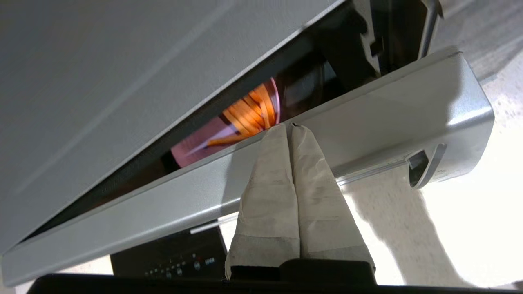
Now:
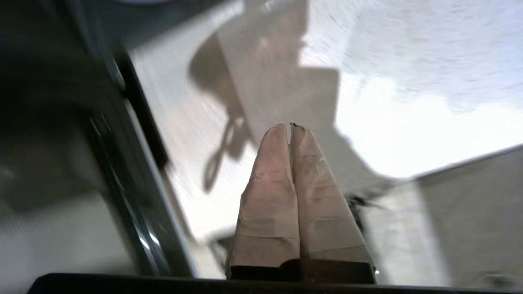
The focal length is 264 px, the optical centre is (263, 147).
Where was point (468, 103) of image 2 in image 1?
[460, 235]
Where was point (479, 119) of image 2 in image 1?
[474, 249]
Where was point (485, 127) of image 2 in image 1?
[481, 256]
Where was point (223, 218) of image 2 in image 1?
out of view
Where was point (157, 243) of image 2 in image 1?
out of view
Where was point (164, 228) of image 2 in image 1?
out of view
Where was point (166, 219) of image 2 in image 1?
out of view
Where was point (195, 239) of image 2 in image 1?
out of view
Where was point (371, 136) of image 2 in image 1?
[381, 259]
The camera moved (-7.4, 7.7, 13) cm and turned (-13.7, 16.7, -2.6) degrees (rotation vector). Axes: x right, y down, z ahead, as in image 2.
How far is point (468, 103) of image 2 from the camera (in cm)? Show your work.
Match in image 1: (460, 235)
Lens distortion: small
With the camera's turn undone = (460, 235) rotated by (13.7, -16.7, 2.6) degrees = (351, 167)
Parallax in x = 351 − 468 = -117 px
Pixels from centre = 351 − 263 = 88 px
Depth = (focal length × move right − pixels from centre × move ahead) ÷ parallax = (264 × (-7.4) − 88 × 13) ÷ (-117) = (-1953.6 − 1144) ÷ (-117) = -3097.6 ÷ (-117) = 26.5 cm
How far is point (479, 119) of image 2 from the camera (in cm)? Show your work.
Match in image 1: (474, 249)
Lens distortion: small
With the camera's turn undone = (474, 249) rotated by (13.7, -16.7, 2.6) degrees = (359, 177)
Parallax in x = 359 − 479 = -120 px
Pixels from centre = 359 − 263 = 96 px
Depth = (focal length × move right − pixels from centre × move ahead) ÷ parallax = (264 × (-7.4) − 96 × 13) ÷ (-120) = (-1953.6 − 1248) ÷ (-120) = -3201.6 ÷ (-120) = 26.7 cm
